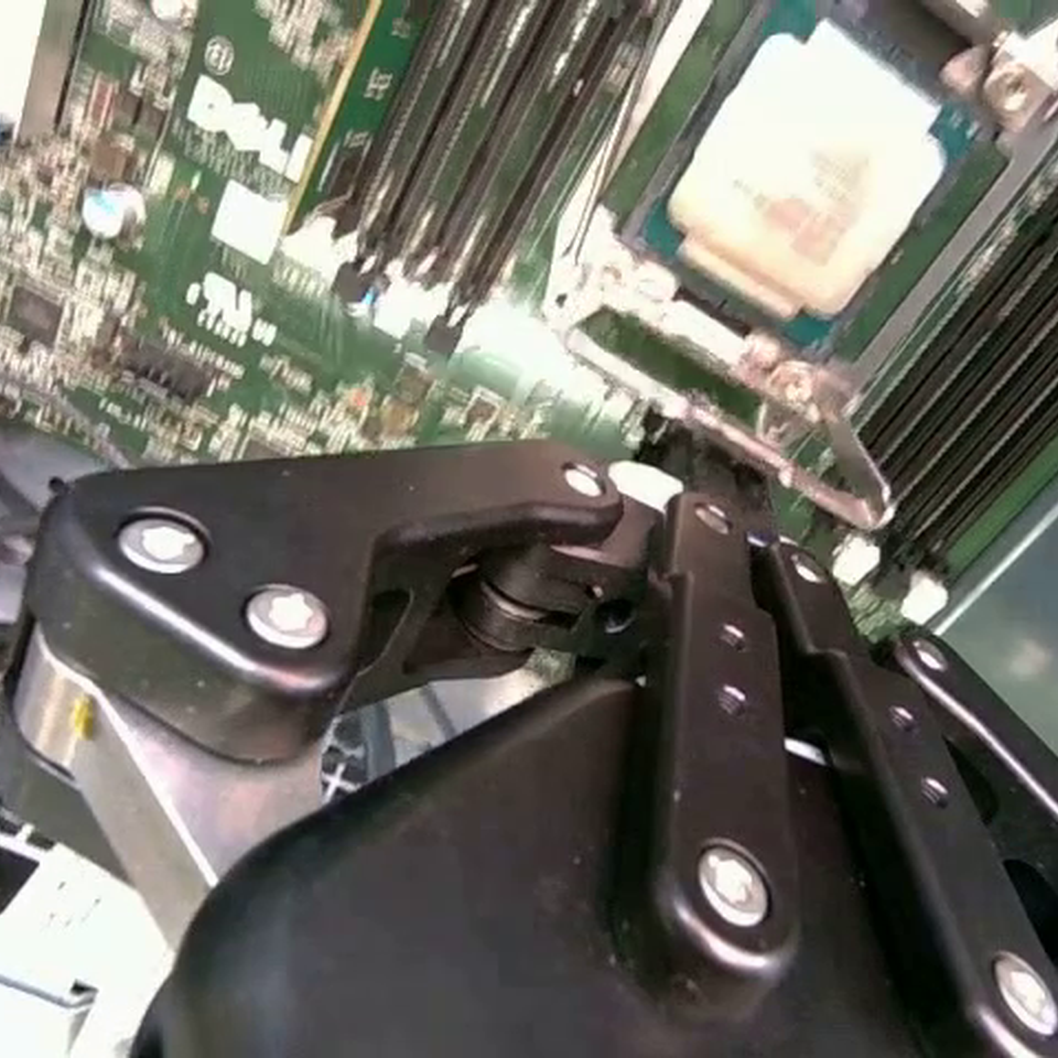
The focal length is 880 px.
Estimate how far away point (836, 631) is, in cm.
12.0
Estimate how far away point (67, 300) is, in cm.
19.7
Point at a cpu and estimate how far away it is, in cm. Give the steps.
Location: (816, 164)
Edge pixels: (718, 114), (901, 236)
Size in the image = sqrt((901 - 718)^2 + (236 - 114)^2) = 220 px
Real size: about 4.4 cm
Depth = focal length * real size / size in the image = 880 * 4.4 / 220 = 17.6 cm
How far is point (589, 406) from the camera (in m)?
0.205
